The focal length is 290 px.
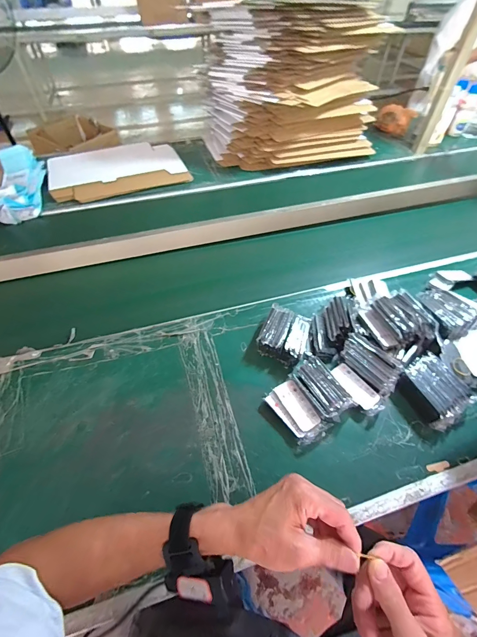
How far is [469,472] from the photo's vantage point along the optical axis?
1.440 feet

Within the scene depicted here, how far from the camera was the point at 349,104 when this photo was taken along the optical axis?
101.7cm

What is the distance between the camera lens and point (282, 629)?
452 mm

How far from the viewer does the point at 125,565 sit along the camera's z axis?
29.7 cm

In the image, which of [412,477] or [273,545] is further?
[412,477]

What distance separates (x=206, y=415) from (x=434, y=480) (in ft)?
1.183

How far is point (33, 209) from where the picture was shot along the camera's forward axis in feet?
2.754

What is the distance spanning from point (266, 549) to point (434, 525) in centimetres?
88.3

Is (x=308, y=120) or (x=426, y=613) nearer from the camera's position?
(x=426, y=613)

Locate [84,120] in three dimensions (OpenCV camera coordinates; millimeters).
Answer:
(-1143, -1469, 2161)

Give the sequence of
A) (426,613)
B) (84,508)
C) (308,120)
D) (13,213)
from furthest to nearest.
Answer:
(308,120), (13,213), (84,508), (426,613)

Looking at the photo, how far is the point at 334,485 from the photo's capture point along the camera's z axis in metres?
0.434

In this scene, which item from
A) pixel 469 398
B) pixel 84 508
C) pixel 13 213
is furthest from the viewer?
pixel 13 213

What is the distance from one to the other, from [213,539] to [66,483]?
0.899 ft

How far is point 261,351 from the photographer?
565mm

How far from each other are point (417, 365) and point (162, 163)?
100.8cm

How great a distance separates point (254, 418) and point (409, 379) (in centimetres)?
27.5

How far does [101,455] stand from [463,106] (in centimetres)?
170.6

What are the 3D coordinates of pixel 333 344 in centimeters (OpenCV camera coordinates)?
(18.1, 5.0, 55.4)

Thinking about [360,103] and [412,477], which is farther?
[360,103]

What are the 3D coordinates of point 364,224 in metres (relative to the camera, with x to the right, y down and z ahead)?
(0.353, -0.264, 0.820)

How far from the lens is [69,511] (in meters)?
0.410

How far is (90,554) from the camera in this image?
0.288 metres
